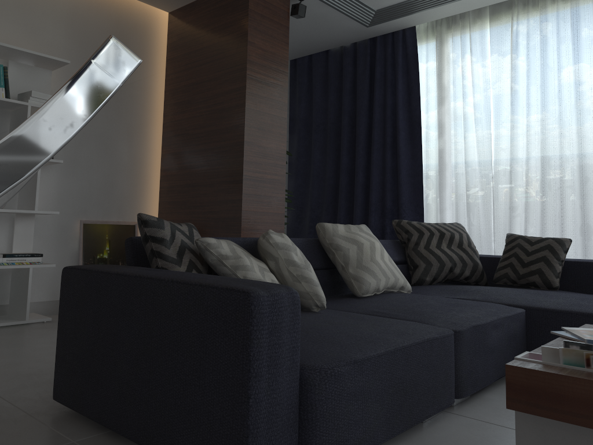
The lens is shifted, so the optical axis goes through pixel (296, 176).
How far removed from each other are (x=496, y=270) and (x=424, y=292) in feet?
2.16

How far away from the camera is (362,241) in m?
2.74

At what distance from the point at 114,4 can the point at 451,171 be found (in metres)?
3.21

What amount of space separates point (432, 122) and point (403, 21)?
37.3 inches

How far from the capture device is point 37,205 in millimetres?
3426

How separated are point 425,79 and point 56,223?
335 centimetres

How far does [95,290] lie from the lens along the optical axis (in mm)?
1680

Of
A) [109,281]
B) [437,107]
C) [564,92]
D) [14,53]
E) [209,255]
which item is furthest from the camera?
[437,107]

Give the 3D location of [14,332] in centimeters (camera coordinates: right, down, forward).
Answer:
(-171, 94, 310)

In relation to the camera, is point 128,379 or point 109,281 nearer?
point 128,379

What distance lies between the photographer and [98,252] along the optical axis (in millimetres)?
4027

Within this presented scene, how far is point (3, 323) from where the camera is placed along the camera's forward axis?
3231mm

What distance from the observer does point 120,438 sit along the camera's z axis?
1564mm

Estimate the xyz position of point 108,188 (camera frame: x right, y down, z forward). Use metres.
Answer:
(-1.52, 0.10, 4.15)

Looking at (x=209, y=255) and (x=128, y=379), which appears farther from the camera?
(x=209, y=255)

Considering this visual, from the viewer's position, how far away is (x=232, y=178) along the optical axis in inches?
148

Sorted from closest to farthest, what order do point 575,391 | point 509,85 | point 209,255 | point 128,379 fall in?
point 575,391 < point 128,379 < point 209,255 < point 509,85

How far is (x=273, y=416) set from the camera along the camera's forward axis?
3.99 ft

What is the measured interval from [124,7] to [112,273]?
3.35 metres

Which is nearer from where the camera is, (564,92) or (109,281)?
(109,281)

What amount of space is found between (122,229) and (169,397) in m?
3.05

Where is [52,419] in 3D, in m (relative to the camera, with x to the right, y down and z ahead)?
(-0.81, 0.81, 1.71)

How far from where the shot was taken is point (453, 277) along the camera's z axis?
3.35 meters
